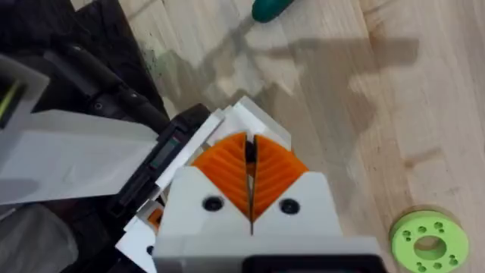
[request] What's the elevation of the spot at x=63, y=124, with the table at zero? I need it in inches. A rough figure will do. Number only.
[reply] 10
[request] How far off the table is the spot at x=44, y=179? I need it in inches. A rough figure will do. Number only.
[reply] 10
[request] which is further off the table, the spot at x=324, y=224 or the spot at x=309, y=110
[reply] spot at x=324, y=224
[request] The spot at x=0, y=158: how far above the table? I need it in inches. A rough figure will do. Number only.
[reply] 11
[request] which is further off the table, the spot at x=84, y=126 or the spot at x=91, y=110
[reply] spot at x=84, y=126
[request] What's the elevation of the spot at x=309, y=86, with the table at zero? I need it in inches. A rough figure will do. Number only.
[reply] 0
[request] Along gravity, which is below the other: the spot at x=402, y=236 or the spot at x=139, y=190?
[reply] spot at x=402, y=236
